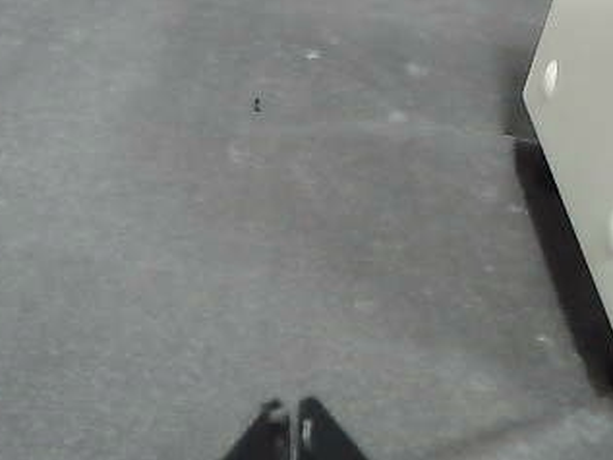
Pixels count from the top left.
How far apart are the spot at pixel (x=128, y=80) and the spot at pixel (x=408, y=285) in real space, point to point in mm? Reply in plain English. About 199 mm apart.
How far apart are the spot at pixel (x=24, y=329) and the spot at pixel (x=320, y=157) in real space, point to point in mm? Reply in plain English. About 175 mm apart.
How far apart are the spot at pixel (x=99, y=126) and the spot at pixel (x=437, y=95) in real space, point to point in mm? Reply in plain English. About 195 mm apart.
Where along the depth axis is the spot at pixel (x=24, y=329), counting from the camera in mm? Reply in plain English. Around 293 mm.
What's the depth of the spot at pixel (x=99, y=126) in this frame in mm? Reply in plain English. About 411 mm from the camera.
